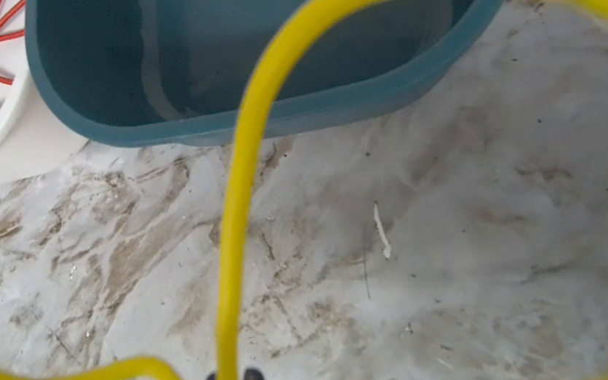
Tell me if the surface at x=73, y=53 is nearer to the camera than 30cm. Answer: yes
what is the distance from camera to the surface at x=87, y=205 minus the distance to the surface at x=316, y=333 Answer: Around 3.3cm, I think.
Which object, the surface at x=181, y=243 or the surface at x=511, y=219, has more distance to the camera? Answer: I'd go with the surface at x=181, y=243.
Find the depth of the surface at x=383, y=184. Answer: Roughly 19.4cm from the viewpoint.
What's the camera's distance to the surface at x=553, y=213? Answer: I'd estimate 17.9cm.
